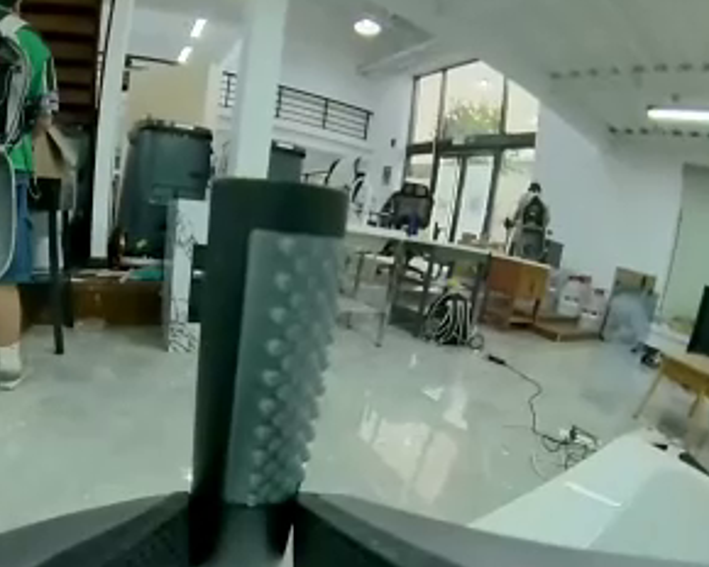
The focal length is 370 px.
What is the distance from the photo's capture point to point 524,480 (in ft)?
4.402

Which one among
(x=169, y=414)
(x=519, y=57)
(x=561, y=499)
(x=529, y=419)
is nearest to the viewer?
(x=561, y=499)

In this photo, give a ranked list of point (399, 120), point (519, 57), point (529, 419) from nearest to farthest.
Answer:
point (529, 419) < point (519, 57) < point (399, 120)

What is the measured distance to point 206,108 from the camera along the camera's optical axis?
3124 mm

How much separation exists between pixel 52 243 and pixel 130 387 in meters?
0.772

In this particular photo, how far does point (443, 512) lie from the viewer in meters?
1.080

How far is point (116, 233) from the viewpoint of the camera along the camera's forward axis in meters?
2.120

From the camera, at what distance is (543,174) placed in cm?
577.1

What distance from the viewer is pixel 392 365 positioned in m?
2.296

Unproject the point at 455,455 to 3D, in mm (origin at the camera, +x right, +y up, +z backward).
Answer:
(431, -670, -1426)

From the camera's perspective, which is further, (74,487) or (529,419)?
(529,419)

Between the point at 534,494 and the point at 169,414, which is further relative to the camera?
the point at 169,414

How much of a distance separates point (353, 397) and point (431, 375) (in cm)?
71.1

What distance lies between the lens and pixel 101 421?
102.3 cm

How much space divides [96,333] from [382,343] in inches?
75.96

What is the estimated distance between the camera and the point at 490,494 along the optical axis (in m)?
1.214

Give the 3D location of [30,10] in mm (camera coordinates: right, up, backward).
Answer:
(-2347, 2339, -1859)

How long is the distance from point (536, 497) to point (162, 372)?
63.13 inches

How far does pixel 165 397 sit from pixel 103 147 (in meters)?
1.689

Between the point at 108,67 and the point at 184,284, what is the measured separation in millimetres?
1622

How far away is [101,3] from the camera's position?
2.087 m

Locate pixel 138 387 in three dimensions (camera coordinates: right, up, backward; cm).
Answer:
(-88.8, -43.7, -131.5)
